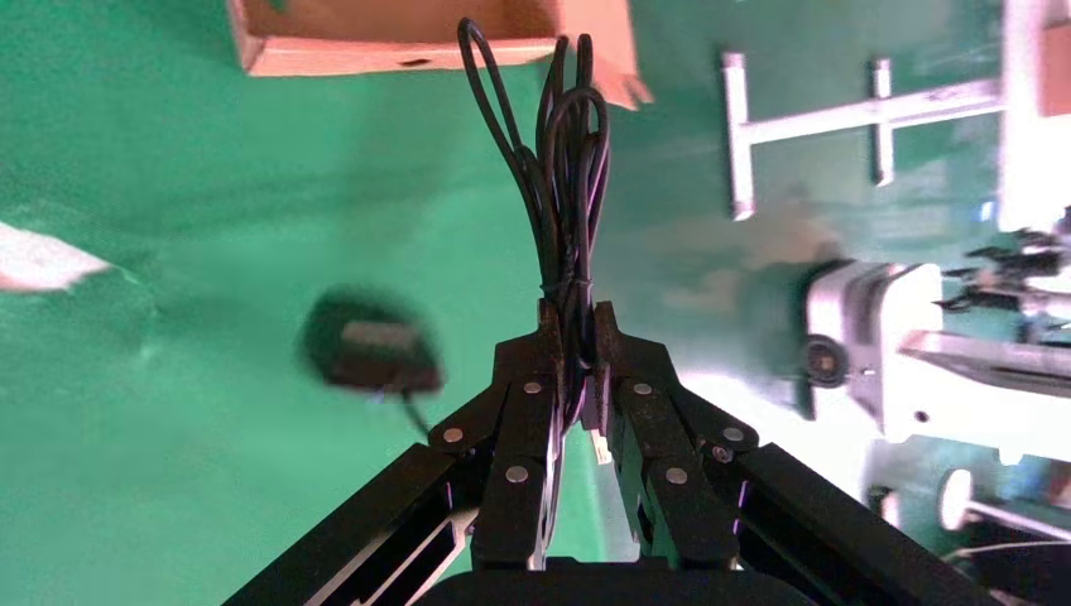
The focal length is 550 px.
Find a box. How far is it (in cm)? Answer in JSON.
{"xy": [378, 51], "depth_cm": 28.1}
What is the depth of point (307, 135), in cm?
31.3
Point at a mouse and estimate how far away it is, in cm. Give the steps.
Position in the image: (370, 357)
Edges: (302, 326), (439, 360)
Size in the image = sqrt((439 - 302)**2 + (360 - 326)**2) = 141 px
True size ~ 9.0 cm
Distance from the camera = focal length * true size / size in the image = 550 * 9.0 / 141 = 35.1 cm
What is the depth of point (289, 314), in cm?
31.7
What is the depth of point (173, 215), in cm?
28.0
